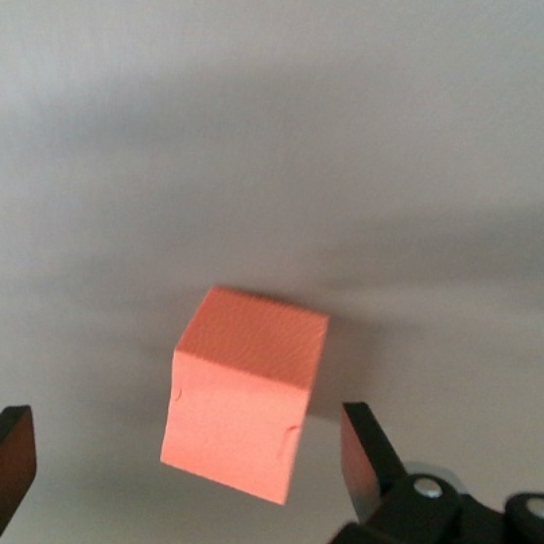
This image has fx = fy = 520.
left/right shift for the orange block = 0.02 m to the right.
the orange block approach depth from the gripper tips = 0.04 m.
